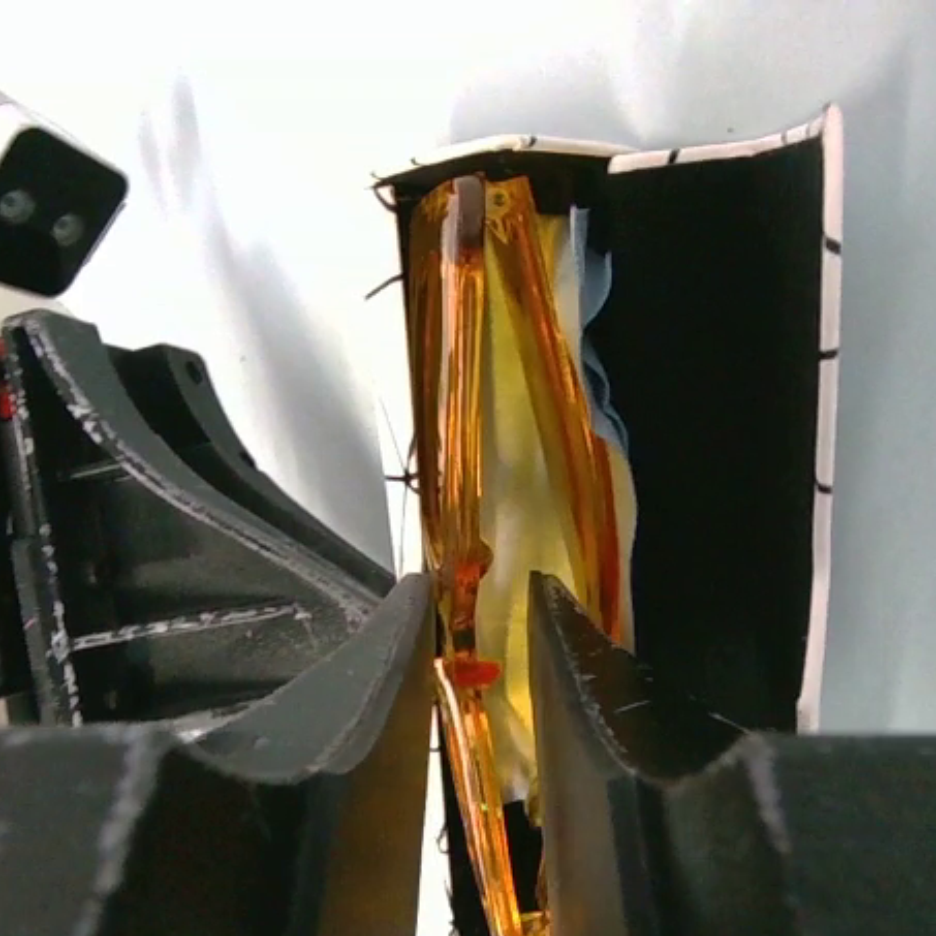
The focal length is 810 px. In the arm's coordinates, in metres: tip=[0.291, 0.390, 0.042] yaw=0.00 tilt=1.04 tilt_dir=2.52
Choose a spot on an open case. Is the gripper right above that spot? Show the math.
Open case: pixel (728, 416)
Spot straight below the gripper: (582, 559)
Offset right in the picture ≈ 0.040 m
Offset up in the picture ≈ 0.040 m
Picture right, in the arm's axes = (cos(yaw), sin(yaw)) = (cos(0.00), sin(0.00)) = (1.000, 0.000)
Picture up, in the arm's axes = (-sin(yaw), cos(yaw)) = (0.000, 1.000)
Move = offset right × picture right + offset up × picture up = 0.040 × (1.000, 0.000) + 0.040 × (0.000, 1.000) = (0.040, 0.040) m
Target = tip + move = (0.291, 0.390) + (0.040, 0.040) = (0.331, 0.430) m
Distance to move = √(0.040² + 0.040²) = 0.057 m
Lined up (within 0.02 m)? 0.057 ≥ 0.02, so no
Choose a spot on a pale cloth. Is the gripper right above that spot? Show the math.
Pale cloth: pixel (612, 416)
Spot straight below the gripper: (582, 559)
Offset right in the picture ≈ 0.021 m
Offset up in the picture ≈ 0.036 m
Picture right, in the arm's axes = (cos(yaw), sin(yaw)) = (cos(0.00), sin(0.00)) = (1.000, 0.000)
Picture up, in the arm's axes = (-sin(yaw), cos(yaw)) = (0.000, 1.000)
Move = offset right × picture right + offset up × picture up = 0.021 × (1.000, 0.000) + 0.036 × (0.000, 1.000) = (0.021, 0.036) m
Target = tip + move = (0.291, 0.390) + (0.021, 0.036) = (0.312, 0.426) m
Distance to move = √(0.021² + 0.036²) = 0.042 m
Lined up (within 0.02 m)? 0.042 ≥ 0.02, so no
